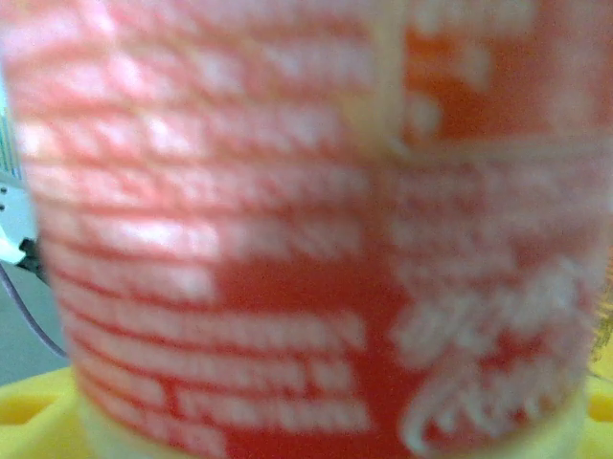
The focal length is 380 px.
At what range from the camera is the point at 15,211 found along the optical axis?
0.357 metres

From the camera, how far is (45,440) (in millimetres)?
58

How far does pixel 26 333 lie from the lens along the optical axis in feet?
1.670

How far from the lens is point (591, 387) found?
0.241 ft

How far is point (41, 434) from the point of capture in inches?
2.29

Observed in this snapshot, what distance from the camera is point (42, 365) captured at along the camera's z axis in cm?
49.0

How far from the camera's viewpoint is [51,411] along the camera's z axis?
0.212 ft

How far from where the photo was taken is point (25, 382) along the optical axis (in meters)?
0.073
